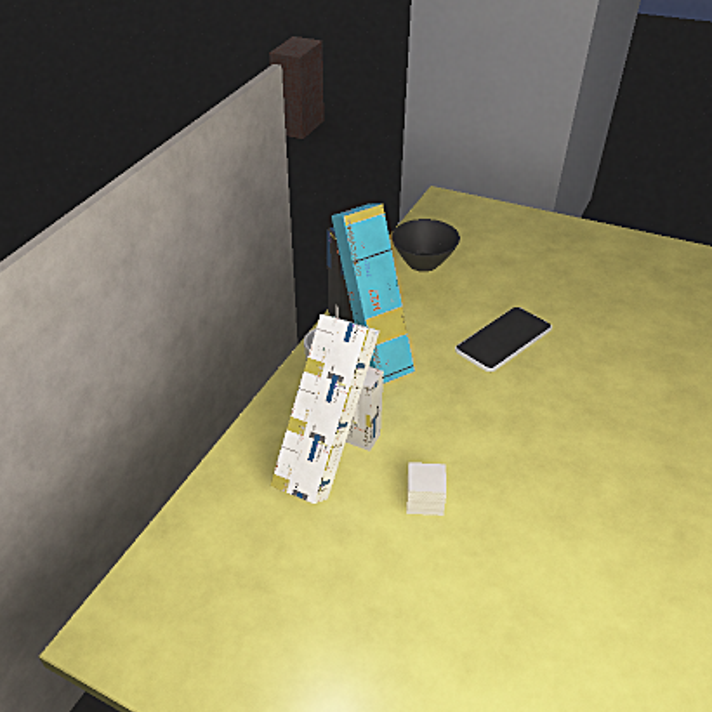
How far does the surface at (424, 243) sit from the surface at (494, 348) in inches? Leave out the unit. 11.8
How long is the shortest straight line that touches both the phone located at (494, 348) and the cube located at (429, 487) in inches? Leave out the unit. 9.7
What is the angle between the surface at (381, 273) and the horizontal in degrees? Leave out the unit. 65
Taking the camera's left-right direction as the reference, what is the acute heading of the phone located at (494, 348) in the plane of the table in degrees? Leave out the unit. 44
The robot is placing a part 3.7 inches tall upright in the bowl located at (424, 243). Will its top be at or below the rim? nope
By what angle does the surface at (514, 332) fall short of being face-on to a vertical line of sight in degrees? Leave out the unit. 0
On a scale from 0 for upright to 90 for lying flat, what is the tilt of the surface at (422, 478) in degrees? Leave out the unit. 90
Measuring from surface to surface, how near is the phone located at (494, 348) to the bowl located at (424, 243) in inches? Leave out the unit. 5.8
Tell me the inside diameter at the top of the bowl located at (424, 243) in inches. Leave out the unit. 4.5
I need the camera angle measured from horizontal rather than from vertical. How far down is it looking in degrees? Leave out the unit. 41
